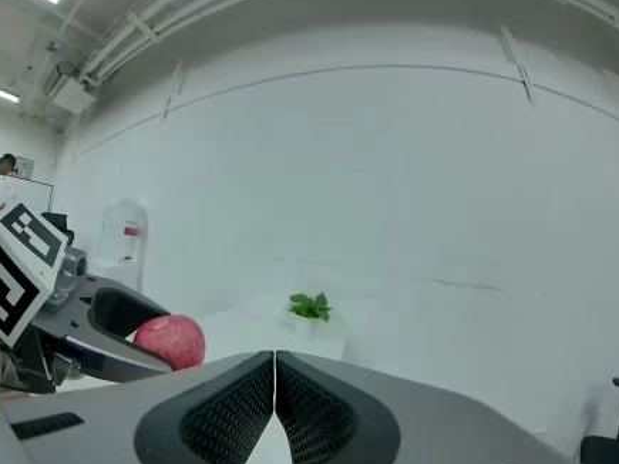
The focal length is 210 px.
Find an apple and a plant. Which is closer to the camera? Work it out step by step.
Apple: at (175, 338), depth ≈ 18.0 cm
Plant: at (308, 308), depth ≈ 84.1 cm
Comparison: 18.0 < 84.1
Closer: apple
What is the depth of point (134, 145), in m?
1.627
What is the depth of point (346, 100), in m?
0.951
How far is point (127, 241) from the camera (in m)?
1.345
